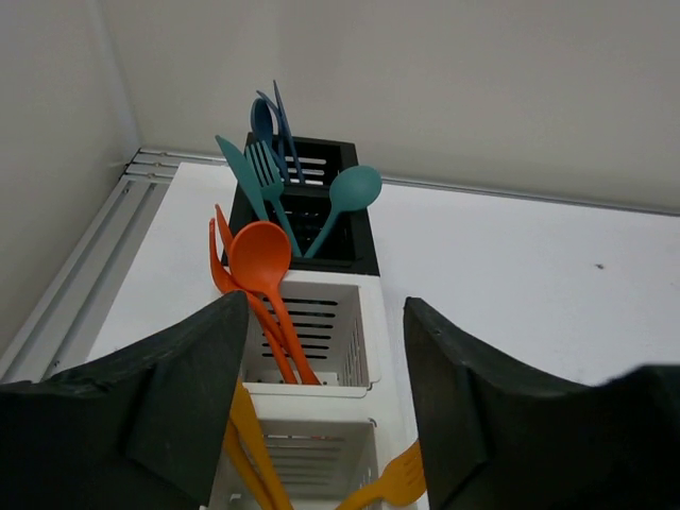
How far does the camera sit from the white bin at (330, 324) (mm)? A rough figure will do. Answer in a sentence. The camera sees the white bin at (330, 324) at a depth of 297 mm.
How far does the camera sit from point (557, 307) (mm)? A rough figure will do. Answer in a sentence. The camera sees point (557, 307) at a depth of 477 mm.
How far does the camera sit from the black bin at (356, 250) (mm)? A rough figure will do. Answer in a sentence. The camera sees the black bin at (356, 250) at a depth of 299 mm.
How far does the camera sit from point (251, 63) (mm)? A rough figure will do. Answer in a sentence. The camera sees point (251, 63) at a depth of 554 mm.
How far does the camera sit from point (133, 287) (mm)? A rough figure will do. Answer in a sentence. The camera sees point (133, 287) at a depth of 409 mm.
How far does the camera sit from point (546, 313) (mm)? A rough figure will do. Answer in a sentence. The camera sees point (546, 313) at a depth of 466 mm.
